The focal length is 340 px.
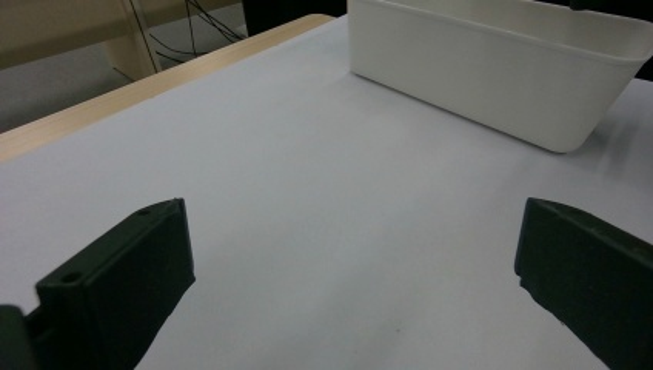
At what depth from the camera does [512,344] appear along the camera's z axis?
193mm

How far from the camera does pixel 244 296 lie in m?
0.211

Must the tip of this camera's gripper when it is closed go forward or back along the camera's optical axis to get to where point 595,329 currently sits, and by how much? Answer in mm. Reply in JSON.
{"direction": "back", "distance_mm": 45}

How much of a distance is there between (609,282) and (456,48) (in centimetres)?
29.3

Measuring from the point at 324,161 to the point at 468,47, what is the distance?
167 mm

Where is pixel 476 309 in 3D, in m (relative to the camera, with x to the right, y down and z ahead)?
(0.094, 0.077, 0.207)

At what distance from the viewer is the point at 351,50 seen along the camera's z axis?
39.6 cm

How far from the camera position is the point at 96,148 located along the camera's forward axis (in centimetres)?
31.5

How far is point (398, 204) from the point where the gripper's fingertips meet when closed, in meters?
0.164

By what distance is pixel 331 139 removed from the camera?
0.332m

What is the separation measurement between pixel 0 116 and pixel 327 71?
1.890 meters

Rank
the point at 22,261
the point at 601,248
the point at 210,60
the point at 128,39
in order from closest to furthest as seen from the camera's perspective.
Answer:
the point at 601,248 → the point at 22,261 → the point at 210,60 → the point at 128,39

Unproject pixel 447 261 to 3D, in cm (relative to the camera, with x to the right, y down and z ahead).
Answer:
(8.4, 5.3, 23.3)

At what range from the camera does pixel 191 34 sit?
2025 millimetres

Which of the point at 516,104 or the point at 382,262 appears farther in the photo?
the point at 516,104

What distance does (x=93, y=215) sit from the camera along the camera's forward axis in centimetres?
25.6

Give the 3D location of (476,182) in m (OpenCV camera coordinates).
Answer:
(0.130, -0.002, 0.289)

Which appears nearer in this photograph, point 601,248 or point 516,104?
point 601,248

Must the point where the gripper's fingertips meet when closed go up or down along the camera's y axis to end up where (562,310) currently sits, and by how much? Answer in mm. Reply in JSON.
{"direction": "down", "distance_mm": 21}

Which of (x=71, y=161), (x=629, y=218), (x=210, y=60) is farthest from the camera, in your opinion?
(x=210, y=60)

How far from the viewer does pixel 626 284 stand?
0.063 metres

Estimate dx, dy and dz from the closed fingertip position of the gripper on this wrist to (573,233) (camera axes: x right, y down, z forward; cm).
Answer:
(4.4, 0.3, -4.2)

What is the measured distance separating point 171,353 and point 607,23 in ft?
1.474

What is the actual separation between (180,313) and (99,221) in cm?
11.1

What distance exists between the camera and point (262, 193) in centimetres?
27.7

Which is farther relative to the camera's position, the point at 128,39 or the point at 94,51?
the point at 94,51

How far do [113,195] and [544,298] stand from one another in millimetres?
298
